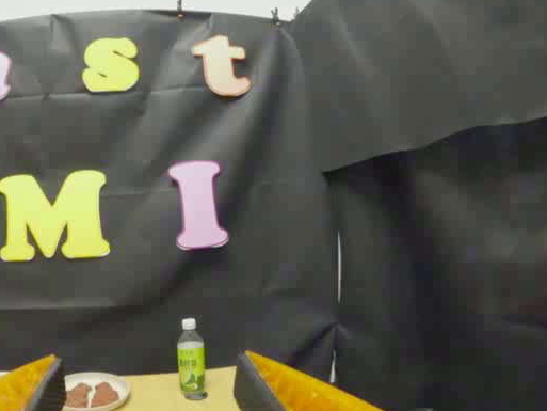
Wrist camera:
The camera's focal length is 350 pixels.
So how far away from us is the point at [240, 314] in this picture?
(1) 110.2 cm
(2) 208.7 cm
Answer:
(1) 110.2 cm
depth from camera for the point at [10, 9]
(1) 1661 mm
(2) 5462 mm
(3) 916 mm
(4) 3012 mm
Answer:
(3) 916 mm
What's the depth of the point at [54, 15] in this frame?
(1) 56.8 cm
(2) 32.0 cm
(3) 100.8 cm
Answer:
(3) 100.8 cm
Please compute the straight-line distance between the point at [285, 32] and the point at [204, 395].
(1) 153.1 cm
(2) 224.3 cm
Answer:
(1) 153.1 cm
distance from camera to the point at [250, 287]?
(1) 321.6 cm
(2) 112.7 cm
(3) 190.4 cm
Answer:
(2) 112.7 cm
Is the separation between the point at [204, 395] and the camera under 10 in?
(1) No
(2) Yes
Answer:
(1) No
